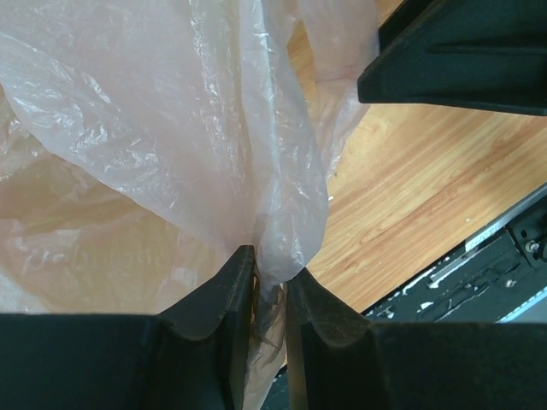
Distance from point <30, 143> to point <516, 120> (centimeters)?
About 49.0 centimeters apart.
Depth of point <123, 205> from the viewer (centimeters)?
34.8 centimeters.
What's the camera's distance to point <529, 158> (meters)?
Maybe 0.412 meters.
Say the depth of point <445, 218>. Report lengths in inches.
I'd say 16.5 inches.
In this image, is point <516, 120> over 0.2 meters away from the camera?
yes
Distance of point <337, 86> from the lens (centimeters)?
Close to 19.3 centimeters.
